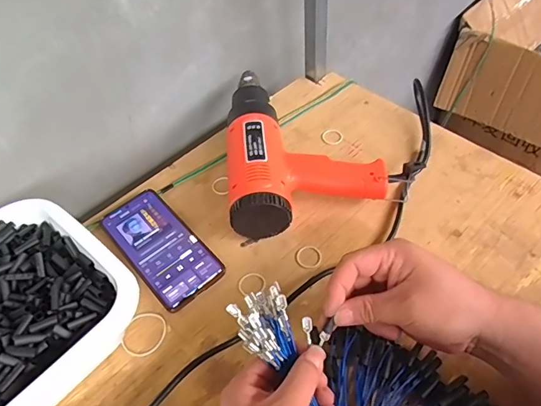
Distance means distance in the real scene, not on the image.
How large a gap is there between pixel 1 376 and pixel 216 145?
376 millimetres

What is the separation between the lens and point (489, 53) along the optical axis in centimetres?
118.3

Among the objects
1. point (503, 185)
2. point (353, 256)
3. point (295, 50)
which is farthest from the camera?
point (295, 50)

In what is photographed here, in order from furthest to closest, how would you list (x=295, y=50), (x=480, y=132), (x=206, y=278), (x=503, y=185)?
(x=480, y=132), (x=295, y=50), (x=503, y=185), (x=206, y=278)

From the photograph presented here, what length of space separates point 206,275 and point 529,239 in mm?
370

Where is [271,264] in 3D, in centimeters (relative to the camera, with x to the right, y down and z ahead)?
(0.1, 7.0, 50.4)

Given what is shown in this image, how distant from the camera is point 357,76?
3.175 feet

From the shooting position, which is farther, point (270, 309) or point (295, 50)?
point (295, 50)

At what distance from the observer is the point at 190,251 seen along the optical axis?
513 mm

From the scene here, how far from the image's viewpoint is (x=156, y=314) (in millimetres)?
476

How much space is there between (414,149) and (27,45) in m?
0.483

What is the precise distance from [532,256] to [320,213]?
0.795 feet

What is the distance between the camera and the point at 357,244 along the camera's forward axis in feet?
1.671

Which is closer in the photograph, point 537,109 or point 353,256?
point 353,256

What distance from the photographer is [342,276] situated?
36.3 cm

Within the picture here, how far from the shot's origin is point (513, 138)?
1.229 metres

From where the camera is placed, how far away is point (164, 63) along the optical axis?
606 millimetres

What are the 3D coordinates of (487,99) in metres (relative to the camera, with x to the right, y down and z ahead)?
(0.612, -0.292, 1.222)

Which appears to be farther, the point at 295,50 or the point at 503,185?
the point at 295,50

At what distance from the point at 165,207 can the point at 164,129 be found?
6.44 inches

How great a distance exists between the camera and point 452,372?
0.412 meters

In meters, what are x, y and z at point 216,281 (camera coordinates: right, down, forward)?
(-0.060, 0.087, 0.494)

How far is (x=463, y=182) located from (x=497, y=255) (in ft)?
0.363
